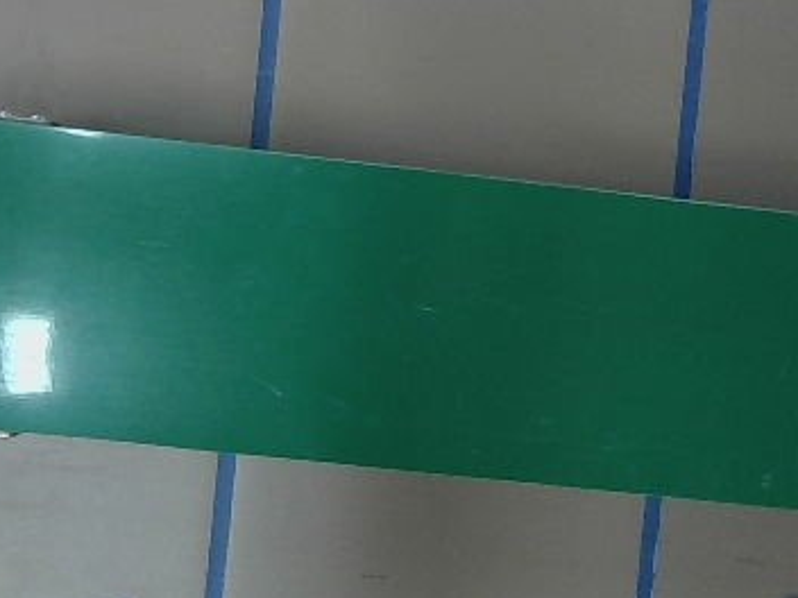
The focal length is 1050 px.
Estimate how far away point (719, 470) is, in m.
0.522
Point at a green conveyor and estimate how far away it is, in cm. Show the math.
Position in the image: (429, 340)
Endpoints: (433, 473), (469, 178)
Apparent size = √((469 − 433)² + (473 − 178)²) = 297 px
True size ≈ 14.6 cm
Depth = focal length × true size / apparent size = 1050 × 14.6 / 297 = 51.6 cm
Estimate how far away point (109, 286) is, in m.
0.510
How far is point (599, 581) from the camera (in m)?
0.591
